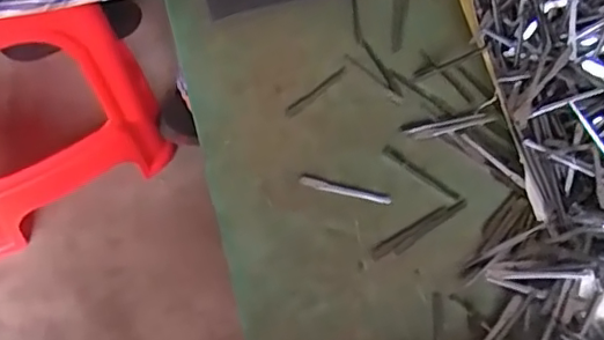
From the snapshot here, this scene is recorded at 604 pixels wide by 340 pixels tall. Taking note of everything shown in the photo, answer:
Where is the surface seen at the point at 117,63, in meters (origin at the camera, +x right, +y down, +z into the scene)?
(-0.301, -0.175, 1.092)

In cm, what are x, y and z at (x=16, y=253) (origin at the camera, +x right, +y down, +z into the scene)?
(-49.1, 14.5, 115.5)

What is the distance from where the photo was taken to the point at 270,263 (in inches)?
18.88

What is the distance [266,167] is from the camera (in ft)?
1.719

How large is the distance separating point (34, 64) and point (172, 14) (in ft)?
2.186

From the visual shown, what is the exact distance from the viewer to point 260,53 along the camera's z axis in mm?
589

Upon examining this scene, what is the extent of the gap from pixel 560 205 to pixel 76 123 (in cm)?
101.2

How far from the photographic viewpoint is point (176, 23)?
2.064ft

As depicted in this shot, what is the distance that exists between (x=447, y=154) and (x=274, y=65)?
0.168m

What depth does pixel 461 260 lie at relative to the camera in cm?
47.5

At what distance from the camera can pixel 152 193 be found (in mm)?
1230

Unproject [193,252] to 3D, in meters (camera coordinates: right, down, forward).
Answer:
(-0.183, 0.140, 1.137)

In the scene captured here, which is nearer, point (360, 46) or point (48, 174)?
point (360, 46)

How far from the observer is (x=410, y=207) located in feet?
1.645

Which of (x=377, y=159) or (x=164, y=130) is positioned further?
(x=164, y=130)

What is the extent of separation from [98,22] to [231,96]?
533 millimetres

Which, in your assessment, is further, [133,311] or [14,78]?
[14,78]

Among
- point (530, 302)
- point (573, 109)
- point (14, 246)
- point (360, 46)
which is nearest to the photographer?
point (530, 302)

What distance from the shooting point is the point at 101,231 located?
1187 mm

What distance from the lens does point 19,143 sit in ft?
4.367

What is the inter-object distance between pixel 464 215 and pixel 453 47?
0.165m

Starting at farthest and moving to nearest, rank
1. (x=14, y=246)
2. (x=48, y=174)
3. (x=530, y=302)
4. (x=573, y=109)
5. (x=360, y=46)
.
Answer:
(x=14, y=246)
(x=48, y=174)
(x=360, y=46)
(x=573, y=109)
(x=530, y=302)

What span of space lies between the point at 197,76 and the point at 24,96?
2.623 ft
